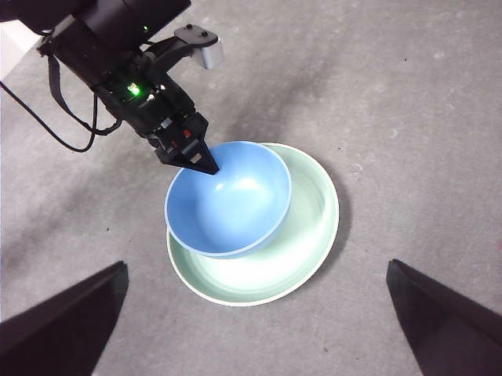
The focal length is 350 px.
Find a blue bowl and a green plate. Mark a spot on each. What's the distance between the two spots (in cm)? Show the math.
Blue bowl: pixel (223, 215), depth ≈ 41.8 cm
Green plate: pixel (256, 278), depth ≈ 38.1 cm
Offset in the image plane ≈ 7.6 cm
Depth offset = 41.8 − 38.1 = 3.7 cm
Straight-line distance = √(offset in the image plane² + depth offset²) = √(7.6² + 3.7²) = 8.5 cm
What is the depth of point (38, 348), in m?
0.08
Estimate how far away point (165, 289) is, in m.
0.40
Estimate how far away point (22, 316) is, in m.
0.09
